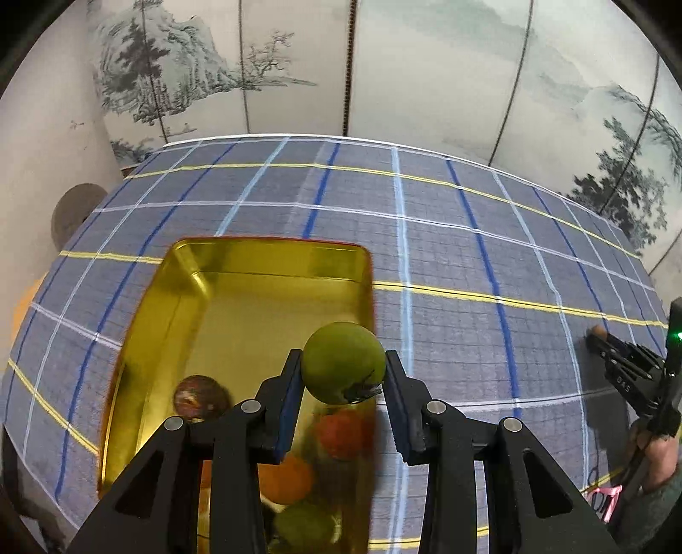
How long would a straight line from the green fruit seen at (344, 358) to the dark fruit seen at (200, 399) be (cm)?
11.8 centimetres
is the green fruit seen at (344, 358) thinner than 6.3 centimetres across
yes
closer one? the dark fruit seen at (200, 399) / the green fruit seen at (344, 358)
the green fruit
